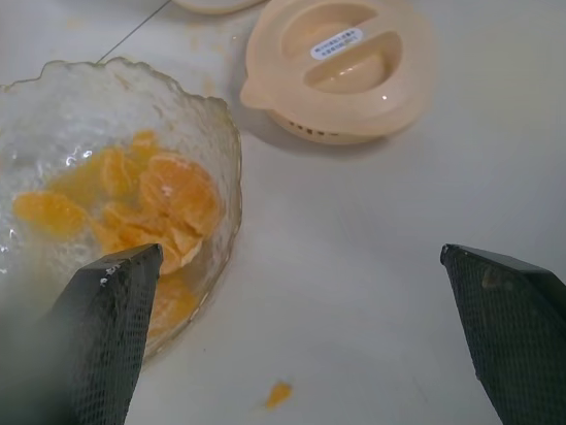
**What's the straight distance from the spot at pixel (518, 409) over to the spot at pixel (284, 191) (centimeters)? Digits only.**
18.7

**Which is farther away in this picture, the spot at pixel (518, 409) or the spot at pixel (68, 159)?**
spot at pixel (68, 159)

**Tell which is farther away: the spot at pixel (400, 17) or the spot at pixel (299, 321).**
spot at pixel (400, 17)

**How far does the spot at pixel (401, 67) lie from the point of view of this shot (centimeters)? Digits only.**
26.3

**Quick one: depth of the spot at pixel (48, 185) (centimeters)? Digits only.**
24.1

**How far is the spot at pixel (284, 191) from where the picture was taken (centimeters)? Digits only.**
24.9

